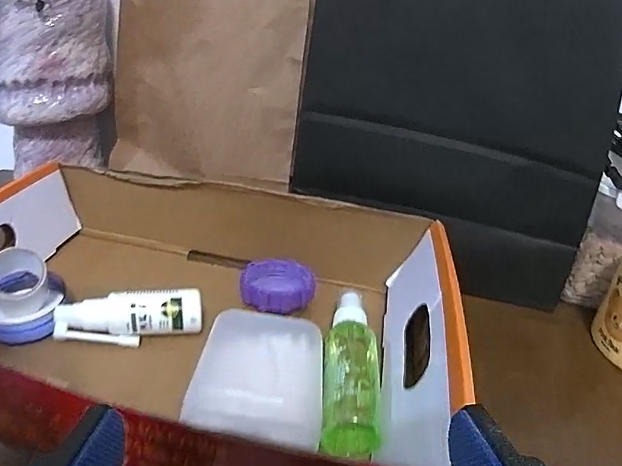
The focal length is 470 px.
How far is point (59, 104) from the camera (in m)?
0.38
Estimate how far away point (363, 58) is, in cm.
31.8
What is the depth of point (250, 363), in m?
0.23
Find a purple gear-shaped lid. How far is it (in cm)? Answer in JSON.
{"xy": [271, 285], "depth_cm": 32.0}
